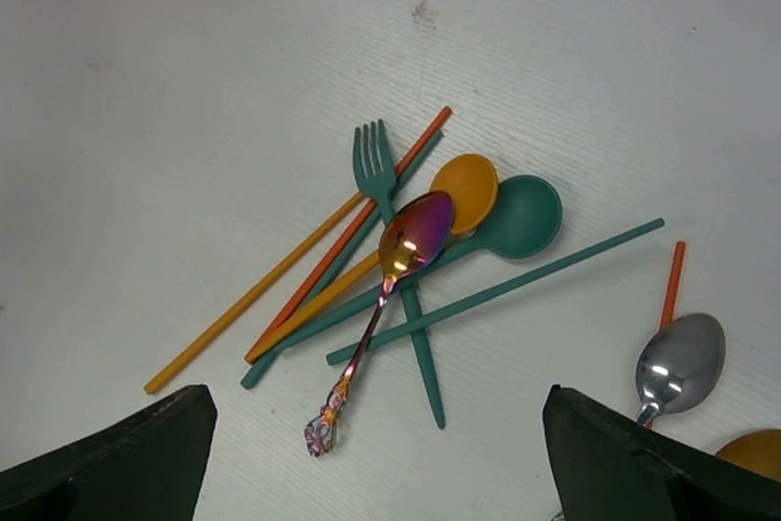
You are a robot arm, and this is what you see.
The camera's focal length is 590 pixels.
In a straight line, how far is the iridescent spoon @ (415, 228) from the fingertips (centimetres)? Number only. Answer: 17.6
How far to go forward till I'm level with the teal spoon @ (524, 214) (centimetres)? Number only. Answer: 15.1
Tell me how far the end effector's fingertips are from the teal fork @ (379, 160). In centimetres, please. Number only. Answer: 21.0
How far are the gripper fingertips from the orange spoon @ (469, 189) (centimetres)? Number only. Answer: 18.8
How far ahead of the fingertips, along the approach axis, is the silver spoon @ (680, 361) (centimetres)? Number only. Answer: 8.3
left/right distance from the fingertips to the gold spoon @ (762, 451)
In centimetres, please. Number only. Use signs: + is right. Answer: +17.5
Sideways move to line up with the teal spoon @ (524, 214), please. In centimetres, please. Number only. Use signs: + is right. Answer: +7.4
